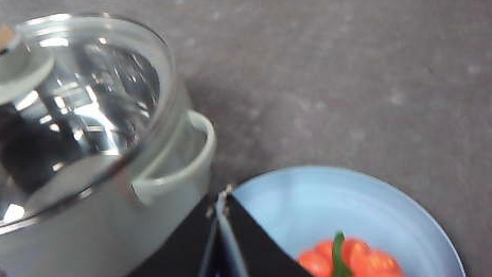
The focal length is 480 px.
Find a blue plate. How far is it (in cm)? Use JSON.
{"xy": [300, 205], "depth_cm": 40.7}
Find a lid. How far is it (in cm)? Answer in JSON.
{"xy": [44, 104], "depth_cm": 45.6}
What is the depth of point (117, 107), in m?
0.461
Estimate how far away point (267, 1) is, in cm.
67.0
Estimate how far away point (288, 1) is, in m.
0.659
